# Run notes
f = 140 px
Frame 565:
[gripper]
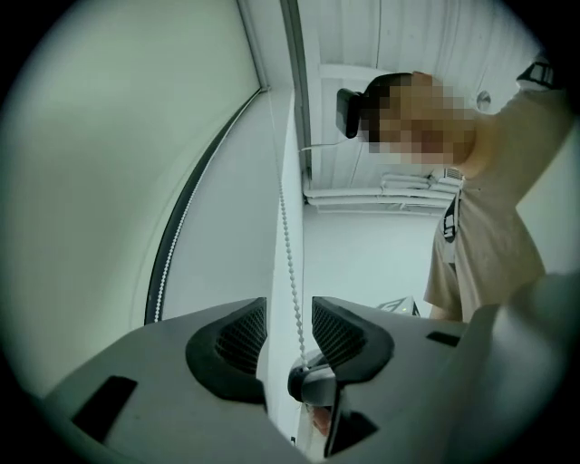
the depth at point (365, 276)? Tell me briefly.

Somewhere near 1598 mm.

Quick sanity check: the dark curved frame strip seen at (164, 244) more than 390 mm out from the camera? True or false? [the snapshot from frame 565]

False

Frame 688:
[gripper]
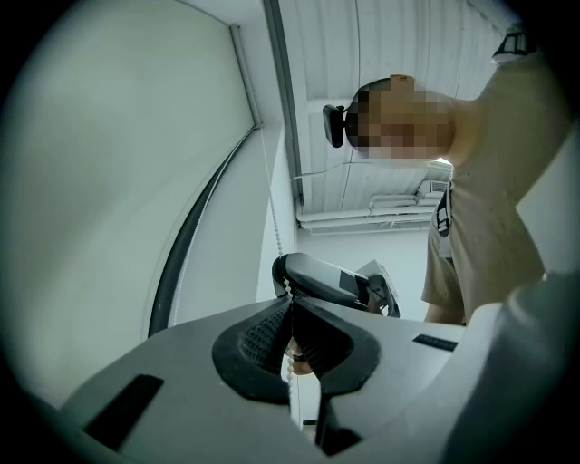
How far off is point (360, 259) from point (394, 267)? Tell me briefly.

561 mm

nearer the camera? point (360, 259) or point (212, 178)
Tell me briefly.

Point (212, 178), by the look of it.

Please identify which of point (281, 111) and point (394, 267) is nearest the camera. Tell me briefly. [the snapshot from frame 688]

Closer: point (281, 111)

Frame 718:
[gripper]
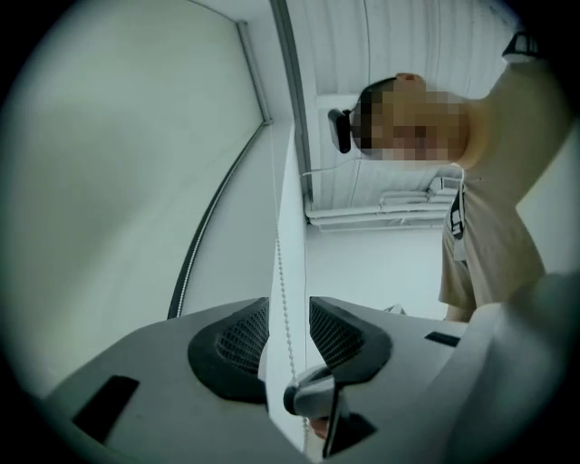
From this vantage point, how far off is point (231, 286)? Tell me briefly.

It's roughly 286 mm from the lens.

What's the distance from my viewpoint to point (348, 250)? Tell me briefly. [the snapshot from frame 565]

The camera is 1770 mm from point (348, 250).

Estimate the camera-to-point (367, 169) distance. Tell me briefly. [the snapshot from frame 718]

Close to 1535 mm.

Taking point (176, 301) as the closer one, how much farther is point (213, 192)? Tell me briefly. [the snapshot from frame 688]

Estimated 226 mm.

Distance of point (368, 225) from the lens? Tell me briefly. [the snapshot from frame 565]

The camera is 1886 mm from point (368, 225).

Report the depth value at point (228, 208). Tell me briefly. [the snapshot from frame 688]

Estimated at 418 mm.

